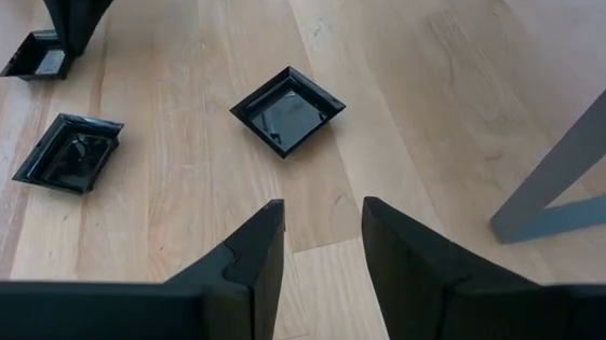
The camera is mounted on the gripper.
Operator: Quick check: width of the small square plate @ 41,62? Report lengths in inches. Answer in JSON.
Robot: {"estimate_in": 2.1}
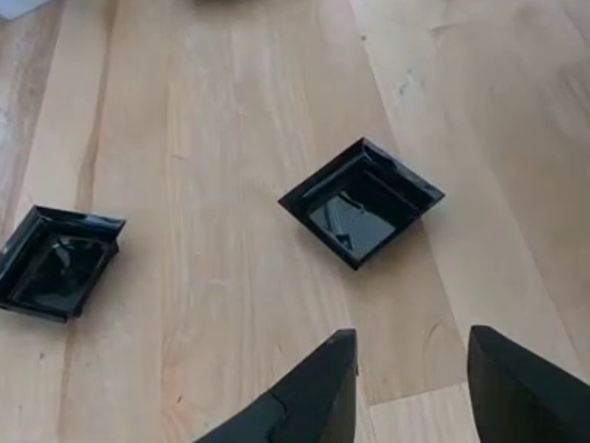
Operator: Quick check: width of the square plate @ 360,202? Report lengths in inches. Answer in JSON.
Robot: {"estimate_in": 2.4}
